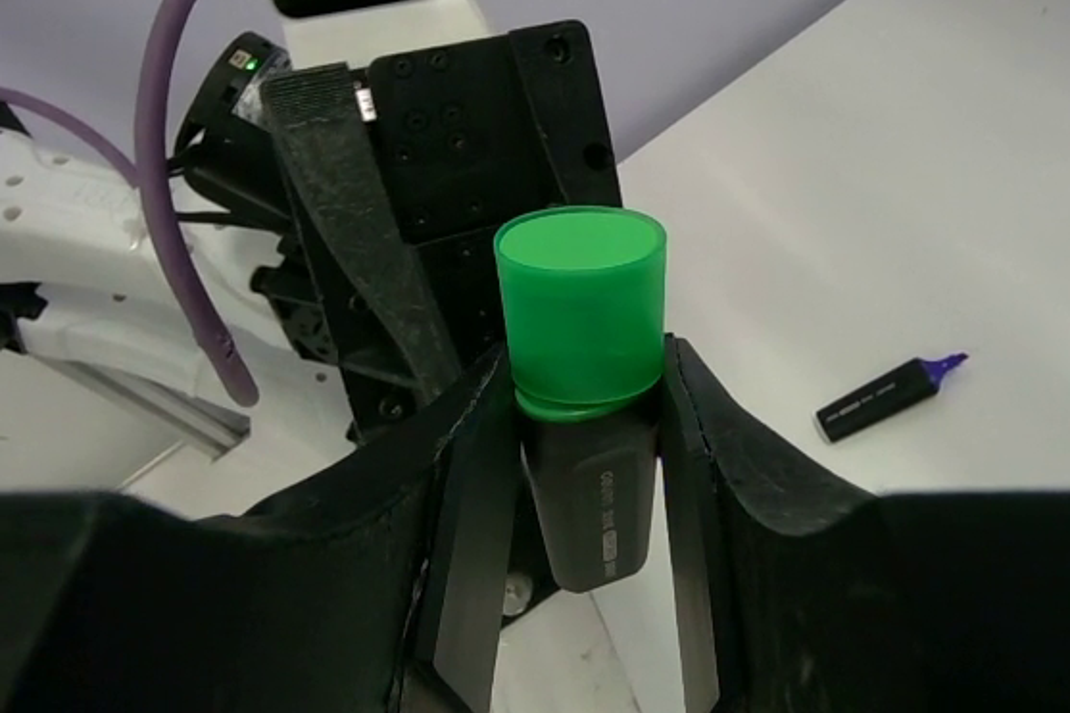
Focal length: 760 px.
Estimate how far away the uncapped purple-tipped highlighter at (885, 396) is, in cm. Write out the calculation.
Actual size ≈ 10.0 cm
Edges: (823, 429), (966, 354)
Apparent size = √((966 − 823)² + (429 − 354)²) = 161 px
Distance from the camera = focal length × actual size / apparent size = 760 × 10.0 / 161 = 47.2 cm
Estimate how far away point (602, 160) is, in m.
0.196
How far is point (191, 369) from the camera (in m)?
0.425
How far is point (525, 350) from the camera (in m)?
0.118
